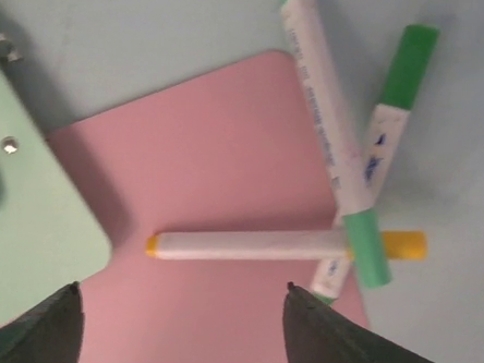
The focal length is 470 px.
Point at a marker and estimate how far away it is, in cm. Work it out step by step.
Position in the image: (345, 162)
Endpoints: (319, 138), (353, 128)
Span in pixels = √((353 − 319)² + (138 − 128)²) = 35 px
True span ≈ 1.3 cm
Depth = focal length × true span / span in pixels = 470 × 1.3 / 35 = 17.5 cm
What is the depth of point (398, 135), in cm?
18.6
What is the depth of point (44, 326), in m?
0.105
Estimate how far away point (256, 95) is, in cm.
20.2
